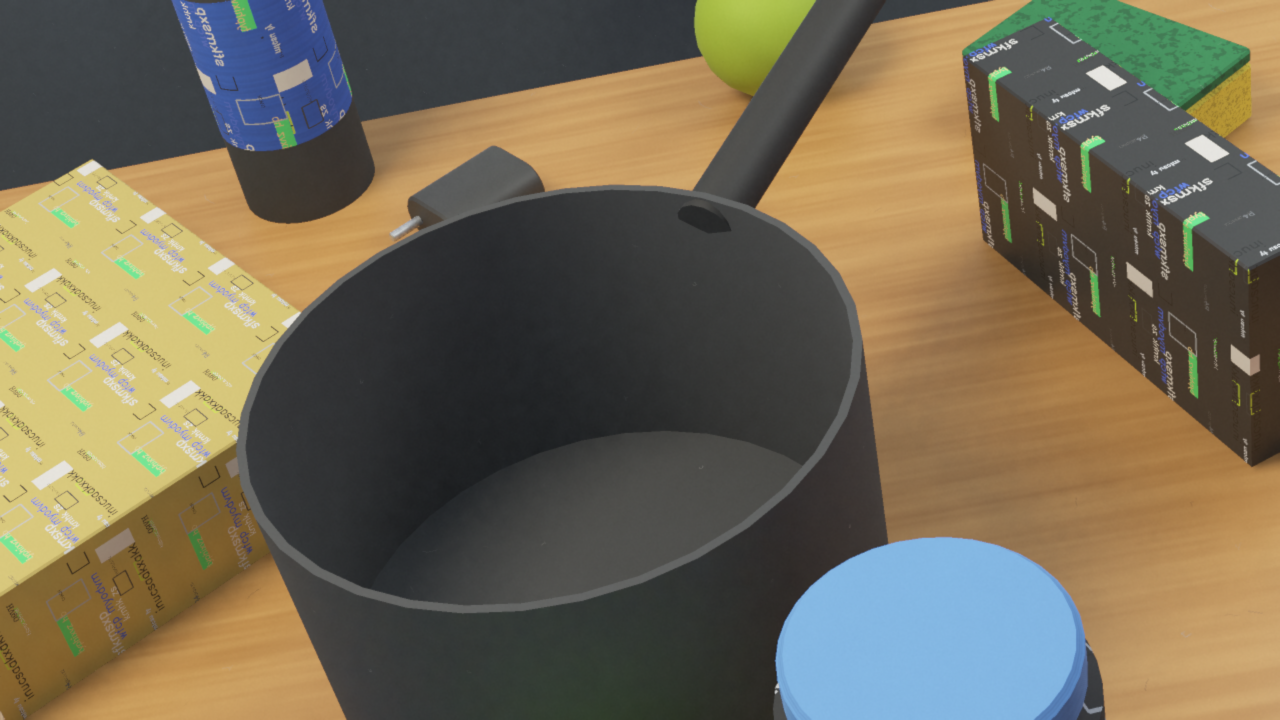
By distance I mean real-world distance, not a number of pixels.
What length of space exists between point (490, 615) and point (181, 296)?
0.30 m

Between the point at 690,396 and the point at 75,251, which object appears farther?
the point at 75,251

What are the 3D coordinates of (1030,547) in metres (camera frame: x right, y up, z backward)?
(0.134, -0.064, -0.784)

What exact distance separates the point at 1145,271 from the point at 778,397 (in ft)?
0.45

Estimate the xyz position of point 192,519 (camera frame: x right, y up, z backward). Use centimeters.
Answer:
(-16.1, -5.7, -82.2)

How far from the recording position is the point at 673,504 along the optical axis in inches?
32.54

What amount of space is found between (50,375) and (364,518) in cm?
14.7

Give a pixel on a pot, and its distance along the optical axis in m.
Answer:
(577,442), 0.862 m

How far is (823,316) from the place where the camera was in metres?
0.76

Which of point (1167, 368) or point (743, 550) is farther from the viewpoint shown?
point (1167, 368)

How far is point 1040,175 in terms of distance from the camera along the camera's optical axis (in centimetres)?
84.2

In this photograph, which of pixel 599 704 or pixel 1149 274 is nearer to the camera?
pixel 599 704

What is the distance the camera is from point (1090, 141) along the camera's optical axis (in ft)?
2.63

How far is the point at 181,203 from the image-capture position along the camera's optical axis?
1.04m

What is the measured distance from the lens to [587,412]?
0.85m

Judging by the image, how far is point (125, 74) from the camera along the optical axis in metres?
2.84

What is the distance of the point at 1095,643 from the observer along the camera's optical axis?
746 millimetres

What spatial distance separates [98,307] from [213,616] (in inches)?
5.63
